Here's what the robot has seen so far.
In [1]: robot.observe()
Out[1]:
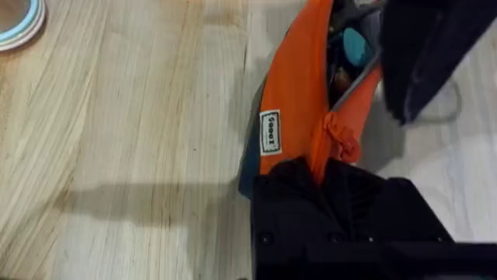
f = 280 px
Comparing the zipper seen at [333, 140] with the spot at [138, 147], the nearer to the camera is the zipper seen at [333, 140].
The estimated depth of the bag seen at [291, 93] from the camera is 0.20 m.
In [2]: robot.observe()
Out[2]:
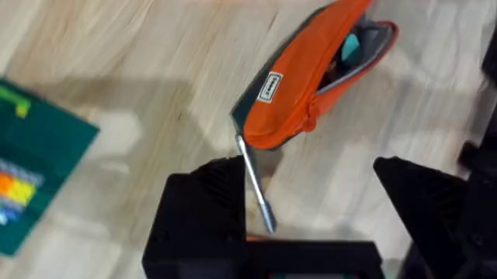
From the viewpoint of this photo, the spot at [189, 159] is 0.35 m away.
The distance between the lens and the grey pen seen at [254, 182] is 0.37 m.
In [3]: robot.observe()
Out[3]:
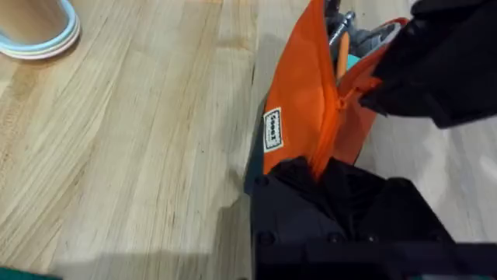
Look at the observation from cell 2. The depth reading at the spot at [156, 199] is 0.34 m.
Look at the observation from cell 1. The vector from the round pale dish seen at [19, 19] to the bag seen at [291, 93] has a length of 0.23 m.
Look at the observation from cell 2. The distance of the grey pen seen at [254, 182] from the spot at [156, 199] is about 0.12 m.
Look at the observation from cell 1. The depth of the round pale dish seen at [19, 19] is 0.24 m.
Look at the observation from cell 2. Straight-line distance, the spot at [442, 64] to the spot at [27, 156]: 0.60 m.
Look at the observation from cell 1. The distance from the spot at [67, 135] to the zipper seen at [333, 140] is 0.22 m.
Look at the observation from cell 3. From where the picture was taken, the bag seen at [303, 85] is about 0.22 m away.
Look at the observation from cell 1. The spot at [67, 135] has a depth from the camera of 0.24 m.
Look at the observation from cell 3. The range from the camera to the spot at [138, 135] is 0.26 m.
